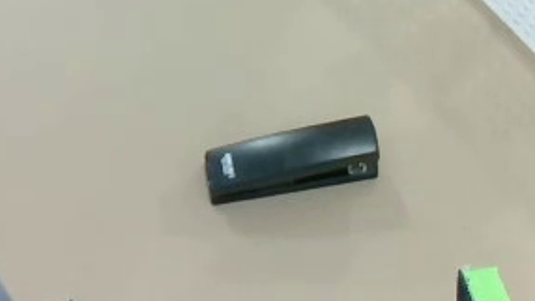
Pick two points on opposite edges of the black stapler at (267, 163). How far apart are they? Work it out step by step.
True size ~ 11.3 cm
Opposite edges: (205, 174), (377, 145)
Apparent size = sqrt((377 - 205)**2 + (174 - 145)**2) = 174 px
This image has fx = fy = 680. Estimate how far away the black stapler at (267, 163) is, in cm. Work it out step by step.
Depth = focal length * true size / apparent size = 680 * 11.3 / 174 = 44.2 cm
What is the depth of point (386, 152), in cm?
48.0
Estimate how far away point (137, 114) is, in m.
0.496
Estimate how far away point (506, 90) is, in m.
0.497
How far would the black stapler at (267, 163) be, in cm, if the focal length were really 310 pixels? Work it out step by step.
Depth = focal length * true size / apparent size = 310 * 11.3 / 174 = 20.1 cm
